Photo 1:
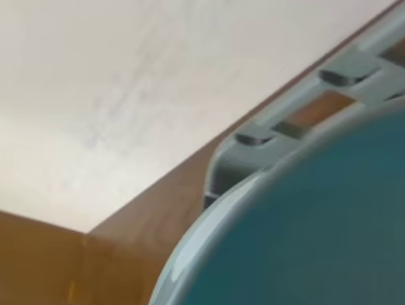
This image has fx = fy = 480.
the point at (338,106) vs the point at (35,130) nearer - the point at (338,106)
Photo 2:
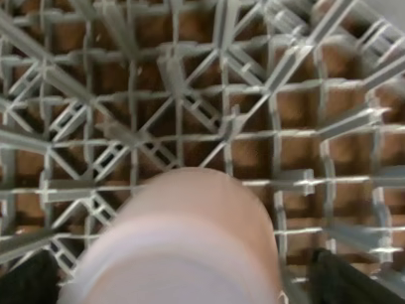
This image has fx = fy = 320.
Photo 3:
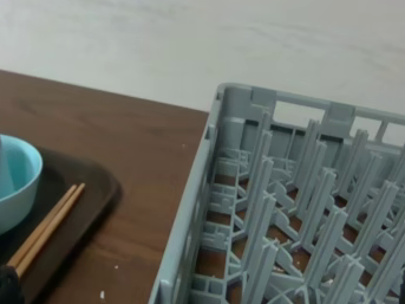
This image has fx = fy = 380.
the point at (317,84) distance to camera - 54.8 centimetres
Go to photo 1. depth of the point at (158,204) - 80.0 centimetres
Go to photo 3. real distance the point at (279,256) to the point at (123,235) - 14.0 centimetres
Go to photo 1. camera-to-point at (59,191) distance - 98.7 centimetres
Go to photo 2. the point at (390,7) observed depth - 25.6 centimetres
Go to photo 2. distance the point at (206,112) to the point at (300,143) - 8.2 centimetres
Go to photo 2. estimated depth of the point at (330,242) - 26.1 centimetres
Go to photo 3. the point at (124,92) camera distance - 61.5 centimetres
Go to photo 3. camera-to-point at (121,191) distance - 40.3 centimetres
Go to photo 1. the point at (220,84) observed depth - 52.6 centimetres
